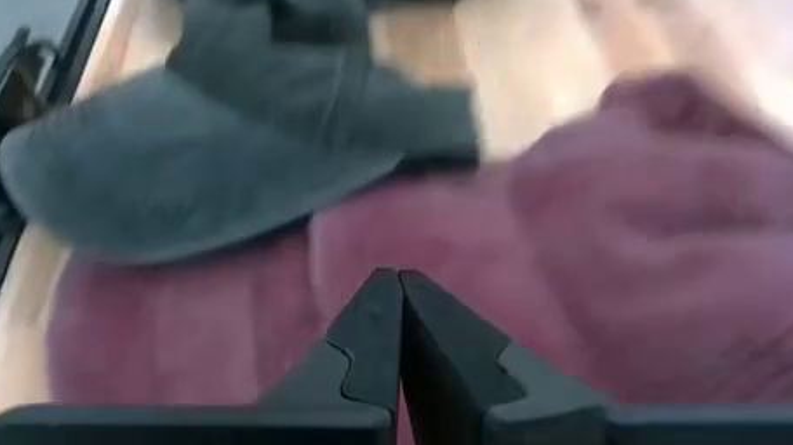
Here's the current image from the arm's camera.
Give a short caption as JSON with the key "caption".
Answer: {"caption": "Blurry view of a dark grey-green cap and maroon fabric below a gripper"}
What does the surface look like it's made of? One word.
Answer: Wood
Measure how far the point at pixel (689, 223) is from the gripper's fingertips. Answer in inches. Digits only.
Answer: 5.2
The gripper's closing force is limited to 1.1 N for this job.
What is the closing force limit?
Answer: The closing force limit is 1.1 N.
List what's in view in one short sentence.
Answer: There is a dark grey-green cap, a maroon fabric item, black gripper fingers and a dark object at the upper left.
